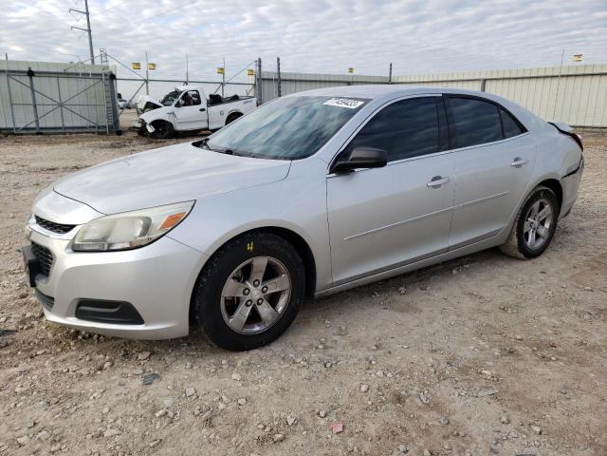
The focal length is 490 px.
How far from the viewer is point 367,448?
7.27 feet

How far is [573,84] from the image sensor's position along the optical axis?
1783 centimetres

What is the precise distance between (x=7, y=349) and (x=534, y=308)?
11.8 ft

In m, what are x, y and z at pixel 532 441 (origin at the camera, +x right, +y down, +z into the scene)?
(1.06, 0.99, 2.27)

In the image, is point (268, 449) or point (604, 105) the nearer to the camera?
point (268, 449)

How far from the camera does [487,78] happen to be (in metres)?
20.2

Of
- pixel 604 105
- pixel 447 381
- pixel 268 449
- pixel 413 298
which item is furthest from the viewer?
pixel 604 105

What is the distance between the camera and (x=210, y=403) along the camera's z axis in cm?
252

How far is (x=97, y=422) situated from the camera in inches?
93.1

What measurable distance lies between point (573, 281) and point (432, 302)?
1378 mm

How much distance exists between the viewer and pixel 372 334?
3.23m

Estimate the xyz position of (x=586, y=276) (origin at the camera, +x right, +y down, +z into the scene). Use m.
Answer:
(2.46, 0.42, 4.25)

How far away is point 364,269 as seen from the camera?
11.1ft

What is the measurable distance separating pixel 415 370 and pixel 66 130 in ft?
64.2

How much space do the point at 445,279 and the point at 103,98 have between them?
18.6 meters

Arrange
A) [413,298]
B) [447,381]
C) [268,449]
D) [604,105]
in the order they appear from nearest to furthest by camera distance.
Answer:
1. [268,449]
2. [447,381]
3. [413,298]
4. [604,105]

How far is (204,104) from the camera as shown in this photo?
1783 cm

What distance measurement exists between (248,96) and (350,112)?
1768cm

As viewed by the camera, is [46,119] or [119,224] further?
[46,119]

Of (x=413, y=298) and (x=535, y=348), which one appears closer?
(x=535, y=348)

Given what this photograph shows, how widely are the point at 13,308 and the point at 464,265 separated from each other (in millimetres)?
3708

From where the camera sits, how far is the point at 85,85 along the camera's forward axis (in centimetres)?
1909

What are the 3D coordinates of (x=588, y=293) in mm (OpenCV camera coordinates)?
(2285, 521, 3926)
